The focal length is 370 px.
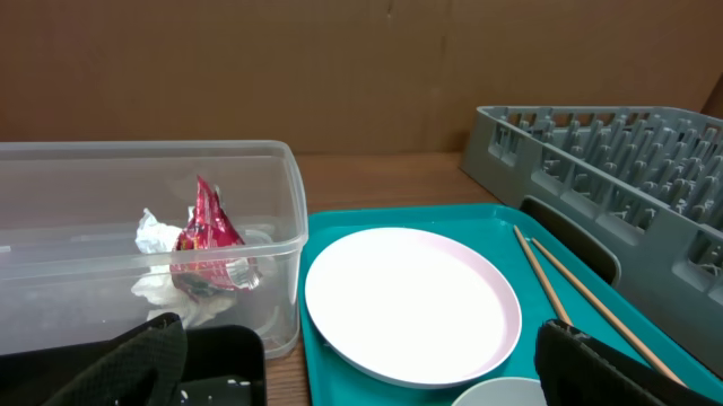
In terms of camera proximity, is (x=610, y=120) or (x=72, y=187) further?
(x=610, y=120)

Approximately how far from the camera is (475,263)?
0.36m

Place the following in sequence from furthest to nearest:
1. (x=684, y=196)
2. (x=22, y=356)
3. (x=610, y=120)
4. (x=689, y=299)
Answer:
1. (x=610, y=120)
2. (x=684, y=196)
3. (x=689, y=299)
4. (x=22, y=356)

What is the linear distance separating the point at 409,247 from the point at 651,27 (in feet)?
2.18

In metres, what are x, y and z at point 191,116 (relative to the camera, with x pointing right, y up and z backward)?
(-0.254, 0.130, -0.542)

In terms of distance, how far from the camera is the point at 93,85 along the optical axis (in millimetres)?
490

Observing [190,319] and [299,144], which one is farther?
[299,144]

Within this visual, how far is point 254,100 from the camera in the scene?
552mm

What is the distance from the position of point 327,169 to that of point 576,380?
51.5 centimetres

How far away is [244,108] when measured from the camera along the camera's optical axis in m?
0.55

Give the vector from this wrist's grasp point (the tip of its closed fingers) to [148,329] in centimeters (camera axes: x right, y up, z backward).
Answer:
(-4.6, 0.6, 1.5)

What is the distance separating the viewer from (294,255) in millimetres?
233

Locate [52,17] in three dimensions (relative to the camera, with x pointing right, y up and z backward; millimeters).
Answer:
(-378, 228, -443)

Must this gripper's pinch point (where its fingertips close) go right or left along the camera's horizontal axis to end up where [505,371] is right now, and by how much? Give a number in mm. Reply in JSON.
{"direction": "right", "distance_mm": 111}

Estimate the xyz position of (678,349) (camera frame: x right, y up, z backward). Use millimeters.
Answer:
(261, -120, -300)

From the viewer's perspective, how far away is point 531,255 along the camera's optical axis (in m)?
0.41

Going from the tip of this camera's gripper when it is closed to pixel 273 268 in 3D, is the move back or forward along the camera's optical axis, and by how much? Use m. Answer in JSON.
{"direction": "forward", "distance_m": 0.138}

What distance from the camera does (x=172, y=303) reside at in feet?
0.74

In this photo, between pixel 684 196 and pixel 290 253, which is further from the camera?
pixel 684 196

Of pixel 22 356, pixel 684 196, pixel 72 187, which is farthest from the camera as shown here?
pixel 684 196

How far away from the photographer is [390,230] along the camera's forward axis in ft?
1.30

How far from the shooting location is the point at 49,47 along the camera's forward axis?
458 mm

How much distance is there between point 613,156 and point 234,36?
2.095ft

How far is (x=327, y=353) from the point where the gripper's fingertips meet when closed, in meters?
0.20

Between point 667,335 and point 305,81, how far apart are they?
526 millimetres

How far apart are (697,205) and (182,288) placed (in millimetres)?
647

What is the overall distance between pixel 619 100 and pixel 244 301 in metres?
0.82
